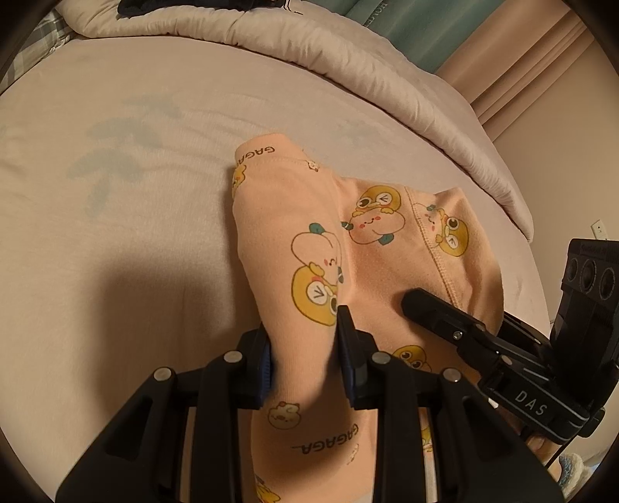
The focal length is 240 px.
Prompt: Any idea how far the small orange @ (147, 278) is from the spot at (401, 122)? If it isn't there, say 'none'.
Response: none

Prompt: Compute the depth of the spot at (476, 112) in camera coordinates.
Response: Maybe 94.0 centimeters.

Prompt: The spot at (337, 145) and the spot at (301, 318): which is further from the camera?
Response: The spot at (337, 145) is further away.

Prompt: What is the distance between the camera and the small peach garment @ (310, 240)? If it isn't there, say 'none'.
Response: That's 10.7 centimeters.

